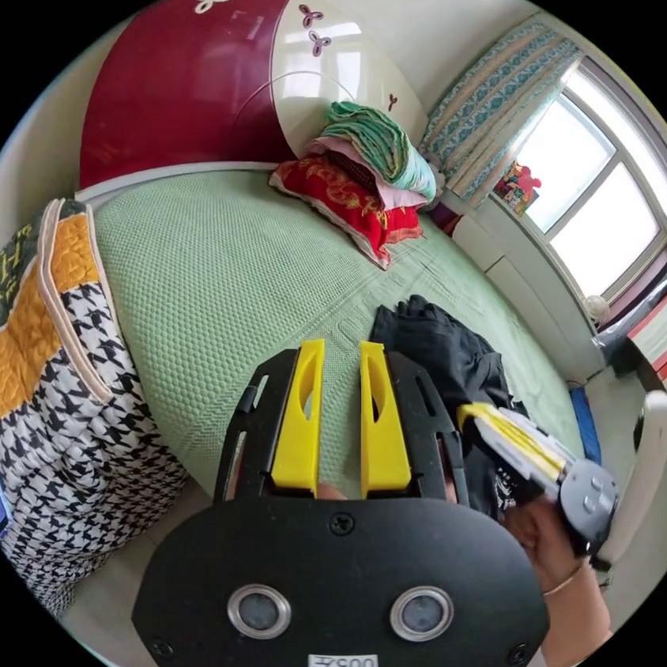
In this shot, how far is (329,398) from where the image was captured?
0.949 feet

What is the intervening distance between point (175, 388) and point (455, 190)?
1.810 metres

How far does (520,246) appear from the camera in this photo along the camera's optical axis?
1.268 metres

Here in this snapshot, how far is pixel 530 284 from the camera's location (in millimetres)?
1317

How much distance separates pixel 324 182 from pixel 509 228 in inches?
60.58

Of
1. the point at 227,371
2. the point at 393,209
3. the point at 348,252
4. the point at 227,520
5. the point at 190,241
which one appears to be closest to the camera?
the point at 227,520

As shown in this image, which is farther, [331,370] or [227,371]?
[331,370]

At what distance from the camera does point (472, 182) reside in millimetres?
1164

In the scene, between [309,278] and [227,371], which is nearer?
[227,371]

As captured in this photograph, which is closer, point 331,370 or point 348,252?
point 331,370

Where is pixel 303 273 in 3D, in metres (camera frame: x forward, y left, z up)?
(0.412, 0.056, 0.113)

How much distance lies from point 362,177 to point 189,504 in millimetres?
1115

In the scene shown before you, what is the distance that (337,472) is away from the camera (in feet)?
0.781

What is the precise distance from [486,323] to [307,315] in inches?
31.22

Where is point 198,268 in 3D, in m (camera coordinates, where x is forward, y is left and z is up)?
(0.300, 0.205, 0.103)

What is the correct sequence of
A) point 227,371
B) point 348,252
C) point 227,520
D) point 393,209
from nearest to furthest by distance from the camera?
point 227,520
point 227,371
point 348,252
point 393,209

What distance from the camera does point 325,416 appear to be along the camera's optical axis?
0.272m

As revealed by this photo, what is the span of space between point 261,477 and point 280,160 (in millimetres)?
827

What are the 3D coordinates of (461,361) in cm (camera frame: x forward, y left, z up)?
(38.5, -24.9, -5.0)

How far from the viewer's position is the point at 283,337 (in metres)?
0.305

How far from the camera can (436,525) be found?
0.039 m

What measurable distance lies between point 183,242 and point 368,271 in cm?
40.5

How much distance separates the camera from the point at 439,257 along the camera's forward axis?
3.237 feet
